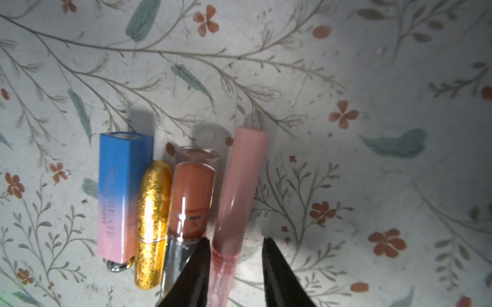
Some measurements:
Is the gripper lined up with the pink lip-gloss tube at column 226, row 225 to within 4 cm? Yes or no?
Yes
